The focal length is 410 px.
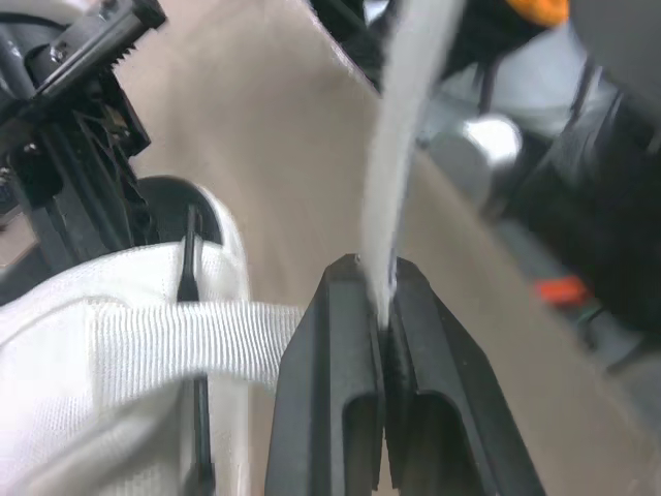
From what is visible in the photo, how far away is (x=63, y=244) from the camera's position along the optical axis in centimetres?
11.2

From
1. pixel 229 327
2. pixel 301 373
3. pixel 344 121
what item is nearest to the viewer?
pixel 301 373

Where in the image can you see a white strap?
[408,124]

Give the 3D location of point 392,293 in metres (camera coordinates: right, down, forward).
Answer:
(0.010, 0.008, 0.071)

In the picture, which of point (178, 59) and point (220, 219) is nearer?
point (220, 219)

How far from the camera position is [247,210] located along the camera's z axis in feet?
0.59

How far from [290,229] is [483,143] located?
0.22m

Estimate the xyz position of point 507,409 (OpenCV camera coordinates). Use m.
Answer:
(0.026, 0.024, 0.060)

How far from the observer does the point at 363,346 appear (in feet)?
0.21

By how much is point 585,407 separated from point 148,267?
0.410ft

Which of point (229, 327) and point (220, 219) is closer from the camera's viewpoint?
point (229, 327)

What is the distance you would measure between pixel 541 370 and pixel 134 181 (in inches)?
5.64

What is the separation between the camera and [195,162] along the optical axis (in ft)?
0.66

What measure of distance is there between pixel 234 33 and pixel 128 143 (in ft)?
0.54

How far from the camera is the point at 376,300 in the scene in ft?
0.23

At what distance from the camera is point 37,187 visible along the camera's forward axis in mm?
118

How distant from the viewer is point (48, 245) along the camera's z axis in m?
0.11

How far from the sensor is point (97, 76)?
0.13 m
